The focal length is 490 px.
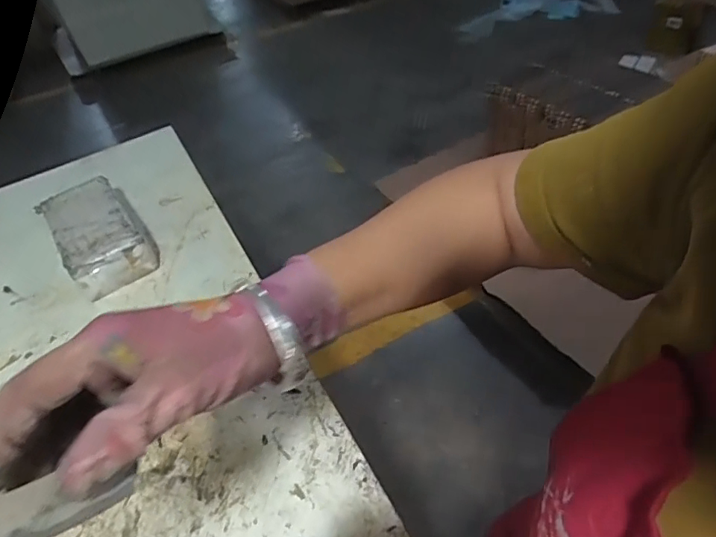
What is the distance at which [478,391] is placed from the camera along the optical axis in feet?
4.679

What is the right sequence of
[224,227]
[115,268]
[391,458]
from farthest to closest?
[391,458]
[224,227]
[115,268]

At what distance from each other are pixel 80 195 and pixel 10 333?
22.2 centimetres

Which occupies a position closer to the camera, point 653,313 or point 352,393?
point 653,313

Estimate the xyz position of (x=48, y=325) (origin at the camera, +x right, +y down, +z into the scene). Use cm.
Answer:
(-41.3, 7.6, 65.5)

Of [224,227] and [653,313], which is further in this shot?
[224,227]

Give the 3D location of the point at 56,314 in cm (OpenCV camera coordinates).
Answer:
(-40.8, 6.2, 66.4)

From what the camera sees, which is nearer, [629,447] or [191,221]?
[629,447]

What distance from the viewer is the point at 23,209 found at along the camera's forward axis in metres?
0.867

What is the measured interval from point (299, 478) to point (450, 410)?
1017 mm

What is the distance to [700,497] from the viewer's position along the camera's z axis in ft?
0.545

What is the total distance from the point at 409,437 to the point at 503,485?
0.898ft

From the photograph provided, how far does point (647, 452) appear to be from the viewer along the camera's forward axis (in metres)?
0.192

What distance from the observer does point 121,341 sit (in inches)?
8.45

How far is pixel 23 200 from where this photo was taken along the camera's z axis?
0.893m

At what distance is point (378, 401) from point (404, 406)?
0.077 m

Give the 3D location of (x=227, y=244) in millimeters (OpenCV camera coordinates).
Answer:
(-193, -36, 723)

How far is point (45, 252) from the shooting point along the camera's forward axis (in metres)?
0.780

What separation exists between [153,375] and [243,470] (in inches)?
12.59

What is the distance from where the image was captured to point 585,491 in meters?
0.208

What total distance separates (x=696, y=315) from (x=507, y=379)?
1.321 meters

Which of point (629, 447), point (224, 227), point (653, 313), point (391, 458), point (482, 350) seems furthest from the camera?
point (482, 350)

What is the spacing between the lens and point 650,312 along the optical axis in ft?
0.749
